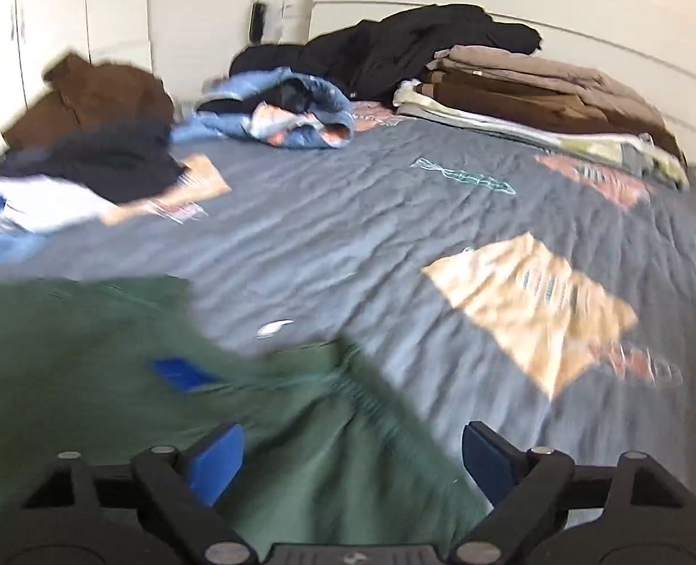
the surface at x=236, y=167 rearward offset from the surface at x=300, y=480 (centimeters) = 42.8
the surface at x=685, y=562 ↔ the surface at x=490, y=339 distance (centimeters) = 31.1
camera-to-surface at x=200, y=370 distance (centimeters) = 28.7
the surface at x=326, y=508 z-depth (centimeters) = 20.8
